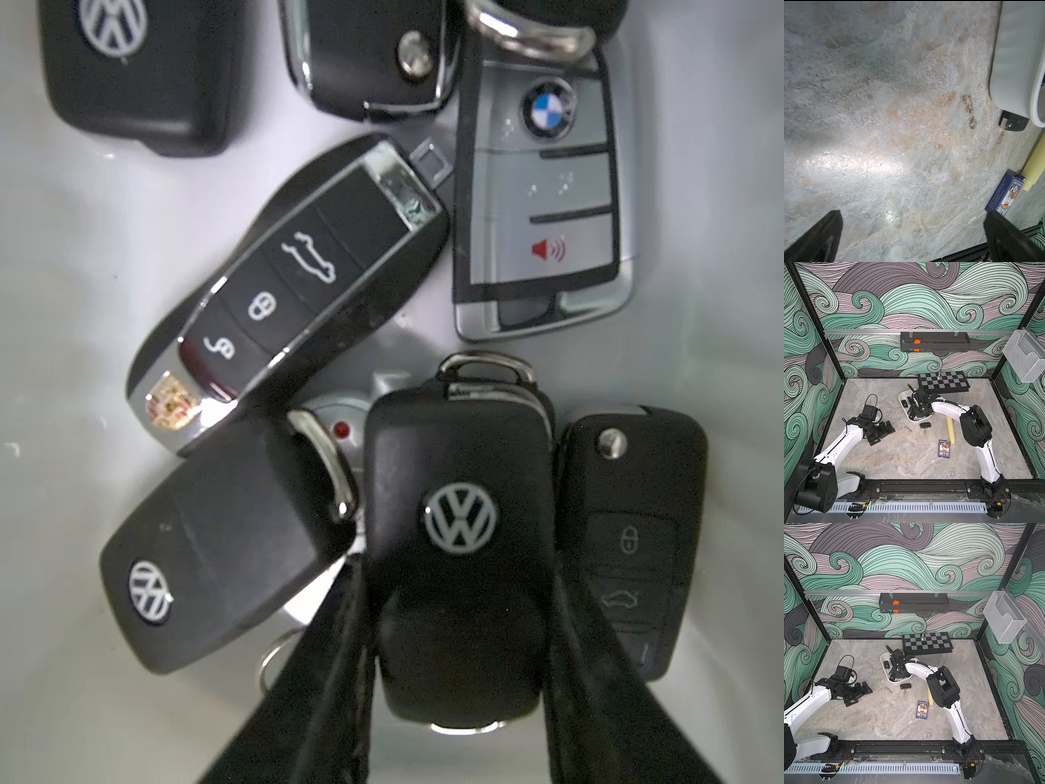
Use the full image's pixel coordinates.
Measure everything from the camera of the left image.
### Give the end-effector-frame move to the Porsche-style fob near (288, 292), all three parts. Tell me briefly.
That's 3.3 cm left, 6.4 cm up and 2.7 cm forward.

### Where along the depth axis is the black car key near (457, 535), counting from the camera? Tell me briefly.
That's 8.3 cm.

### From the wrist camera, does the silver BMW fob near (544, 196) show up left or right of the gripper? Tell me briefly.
The answer is right.

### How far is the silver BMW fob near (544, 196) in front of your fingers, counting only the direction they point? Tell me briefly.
Around 4.3 cm forward.

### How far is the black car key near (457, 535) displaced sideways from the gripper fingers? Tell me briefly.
0.2 cm right, approximately.

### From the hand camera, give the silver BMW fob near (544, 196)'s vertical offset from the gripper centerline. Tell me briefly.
I'd say 8.0 cm up.

